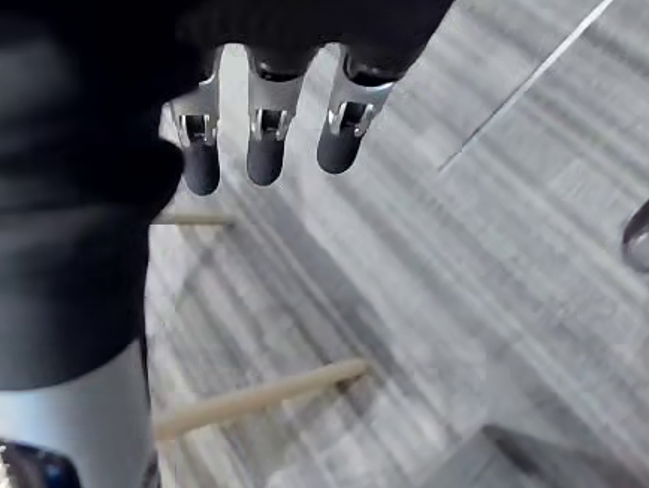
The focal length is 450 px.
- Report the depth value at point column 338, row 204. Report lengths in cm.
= 67.1
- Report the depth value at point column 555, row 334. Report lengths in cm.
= 53.2
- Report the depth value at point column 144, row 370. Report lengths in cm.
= 7.1
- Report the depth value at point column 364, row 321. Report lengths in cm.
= 66.1
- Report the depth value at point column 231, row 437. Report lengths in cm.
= 84.4
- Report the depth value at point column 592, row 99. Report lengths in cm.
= 49.8
